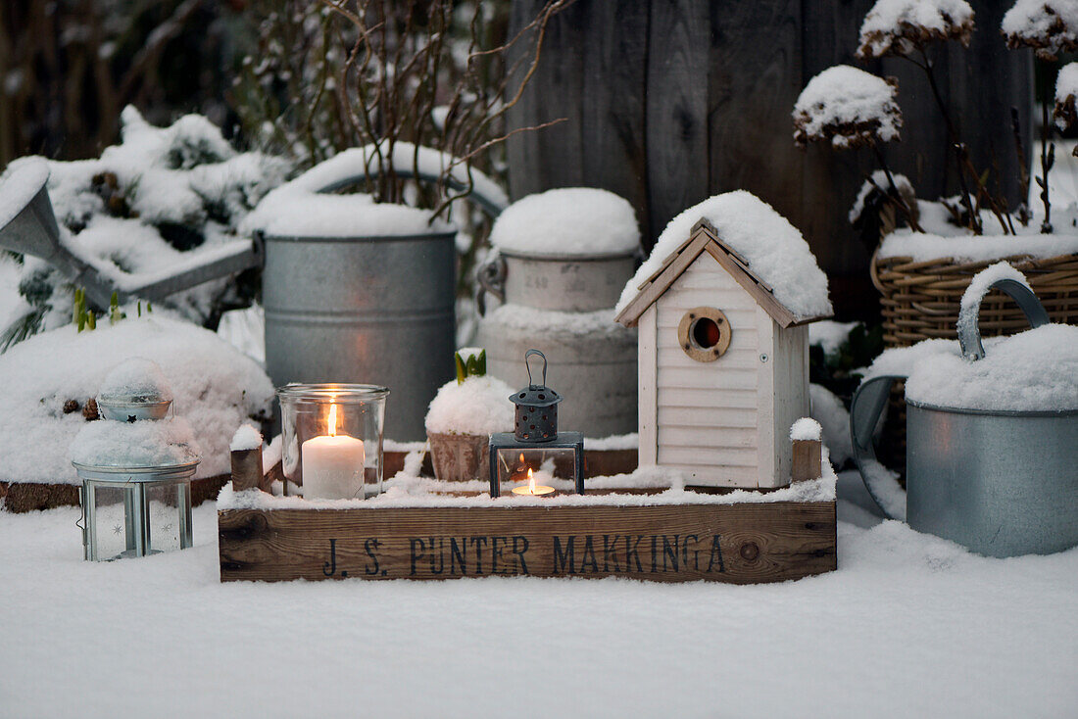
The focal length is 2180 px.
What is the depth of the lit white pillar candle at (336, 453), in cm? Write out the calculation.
Endpoints: (333, 403), (333, 499)
Actual size ~ 9.4 cm
Size in pixels = 499 - 403 = 96 px
Distance from the camera = focal length * actual size / size in pixels = 2180 * 9.4 / 96 = 213.5 cm
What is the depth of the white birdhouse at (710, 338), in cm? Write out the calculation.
Endpoints: (729, 192), (729, 488)
Actual size ~ 29.4 cm
Size in pixels = 488 - 192 = 296 px
Distance from the camera = focal length * actual size / size in pixels = 2180 * 29.4 / 296 = 216.5 cm
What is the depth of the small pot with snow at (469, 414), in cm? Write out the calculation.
Endpoints: (486, 354), (433, 465)
Actual size ~ 12.8 cm
Size in pixels = sqrt((486 - 433)**2 + (465 - 354)**2) = 123 px
Distance from the camera = focal length * actual size / size in pixels = 2180 * 12.8 / 123 = 226.9 cm
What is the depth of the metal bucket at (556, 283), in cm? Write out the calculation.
Endpoints: (476, 277), (633, 273)
Actual size ~ 18.1 cm
Size in pixels = sqrt((633 - 476)**2 + (277 - 273)**2) = 157 px
Distance from the camera = focal length * actual size / size in pixels = 2180 * 18.1 / 157 = 251.3 cm
